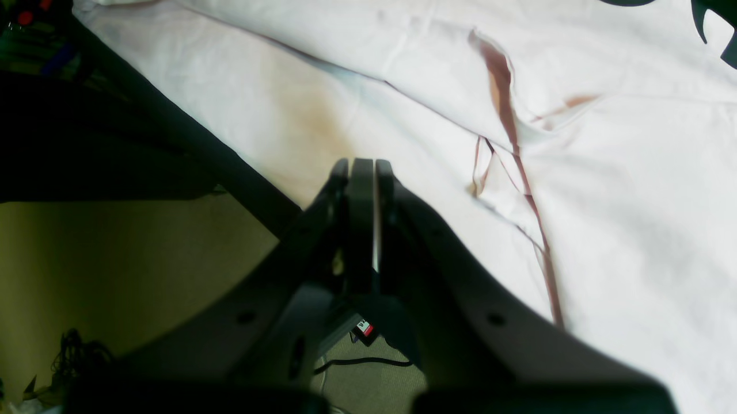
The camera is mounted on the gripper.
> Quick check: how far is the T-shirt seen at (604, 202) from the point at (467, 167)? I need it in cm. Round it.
About 7 cm.
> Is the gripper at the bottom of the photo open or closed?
The gripper looks closed, with its fingertips close together.
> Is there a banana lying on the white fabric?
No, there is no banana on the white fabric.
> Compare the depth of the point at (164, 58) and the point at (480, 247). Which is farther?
The point at (164, 58).
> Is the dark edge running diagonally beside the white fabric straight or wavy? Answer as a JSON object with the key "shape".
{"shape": "straight"}
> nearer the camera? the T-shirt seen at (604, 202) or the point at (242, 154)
The T-shirt seen at (604, 202).
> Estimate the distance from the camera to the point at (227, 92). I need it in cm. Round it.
About 26 cm.
